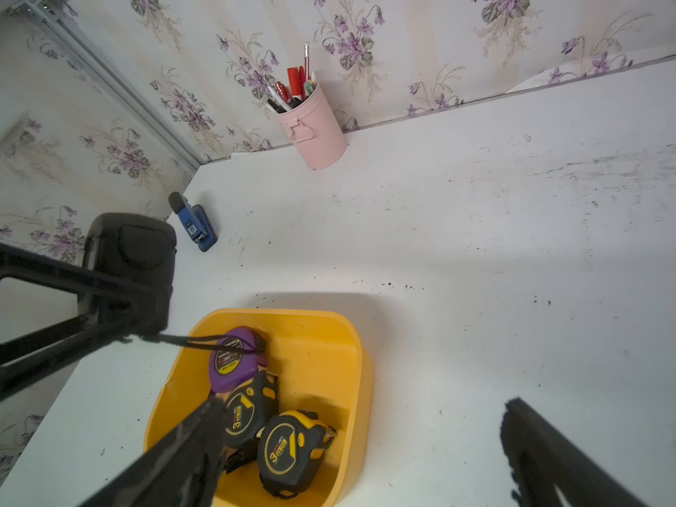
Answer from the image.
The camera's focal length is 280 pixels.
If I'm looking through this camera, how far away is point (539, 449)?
approx. 7.1 cm
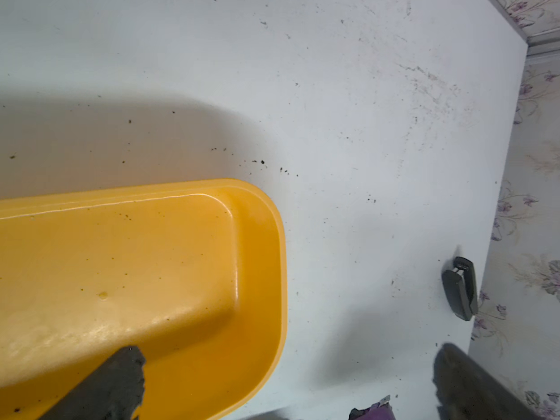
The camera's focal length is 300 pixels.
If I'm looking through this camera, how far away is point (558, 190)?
approx. 55.7 cm
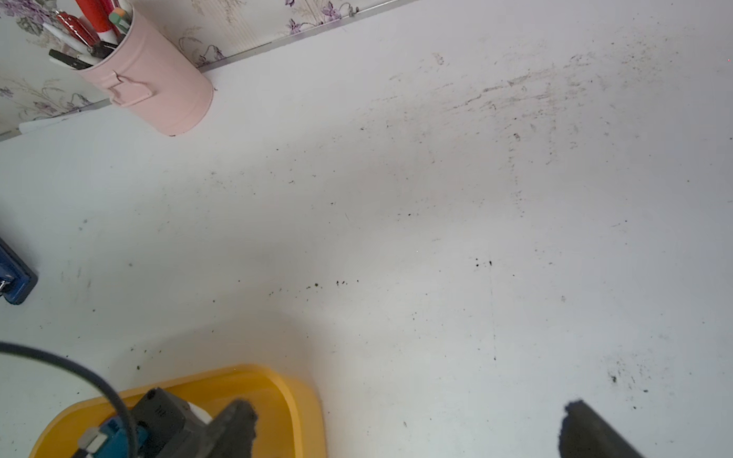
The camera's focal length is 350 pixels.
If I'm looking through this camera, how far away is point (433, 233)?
approx. 33.7 cm
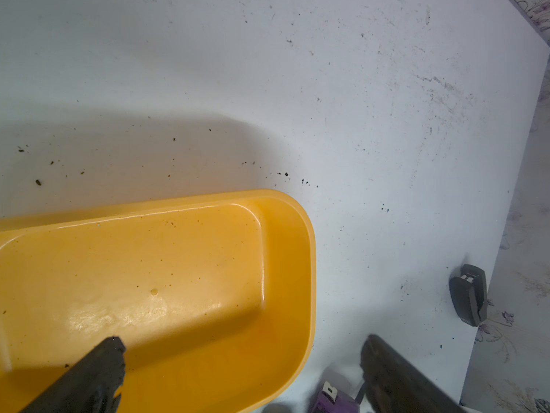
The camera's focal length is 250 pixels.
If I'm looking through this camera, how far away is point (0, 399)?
approx. 14.2 cm
